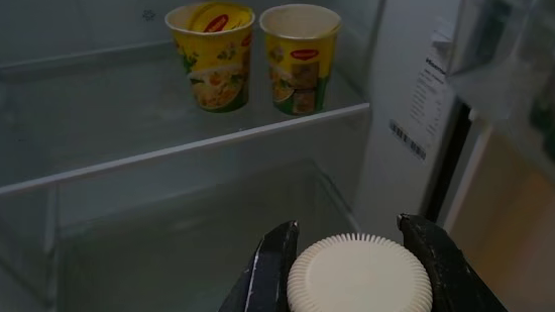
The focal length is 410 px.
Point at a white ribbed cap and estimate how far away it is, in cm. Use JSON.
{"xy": [358, 288], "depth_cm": 7.6}
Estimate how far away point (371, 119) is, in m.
0.516
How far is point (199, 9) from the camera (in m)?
0.447
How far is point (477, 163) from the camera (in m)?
0.341
